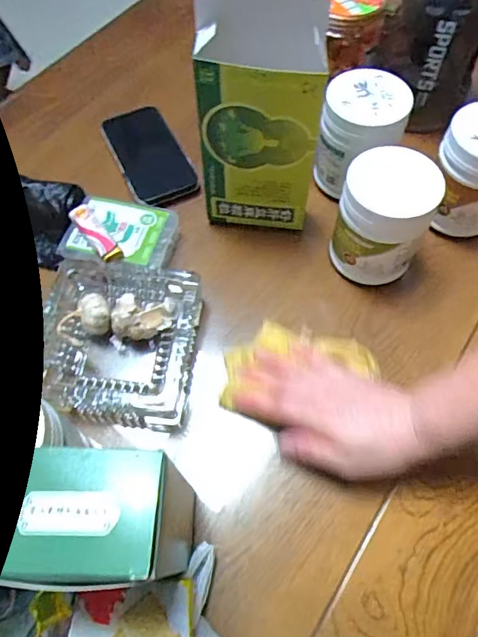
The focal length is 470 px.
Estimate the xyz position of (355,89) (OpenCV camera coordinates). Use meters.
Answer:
(0.123, -0.241, 0.500)

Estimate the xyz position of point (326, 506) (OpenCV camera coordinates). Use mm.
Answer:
(77, 165, 416)

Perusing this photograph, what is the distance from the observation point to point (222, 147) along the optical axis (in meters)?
0.458

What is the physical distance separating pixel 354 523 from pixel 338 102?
412 mm

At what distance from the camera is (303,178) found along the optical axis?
47.7 centimetres

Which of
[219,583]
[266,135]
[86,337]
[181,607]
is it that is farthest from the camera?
[86,337]

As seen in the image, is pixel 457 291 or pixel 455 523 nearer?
pixel 455 523

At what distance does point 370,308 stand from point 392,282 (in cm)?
3.9

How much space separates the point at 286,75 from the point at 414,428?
11.66 inches

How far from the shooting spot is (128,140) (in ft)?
2.009

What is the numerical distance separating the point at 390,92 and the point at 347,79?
48mm

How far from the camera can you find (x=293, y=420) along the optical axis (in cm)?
41.4

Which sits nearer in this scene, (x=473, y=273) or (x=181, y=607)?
(x=181, y=607)

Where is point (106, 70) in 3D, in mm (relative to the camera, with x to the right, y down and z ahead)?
(-205, -385, 735)

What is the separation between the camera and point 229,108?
417 mm

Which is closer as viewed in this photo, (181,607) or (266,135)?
(181,607)

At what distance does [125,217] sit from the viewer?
0.520 metres

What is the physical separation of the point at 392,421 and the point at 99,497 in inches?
9.15

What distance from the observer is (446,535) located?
0.402m

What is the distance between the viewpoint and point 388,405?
1.273 ft

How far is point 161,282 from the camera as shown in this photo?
48.8cm

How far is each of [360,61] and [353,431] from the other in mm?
507

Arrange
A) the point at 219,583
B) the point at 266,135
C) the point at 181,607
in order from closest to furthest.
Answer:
1. the point at 181,607
2. the point at 219,583
3. the point at 266,135
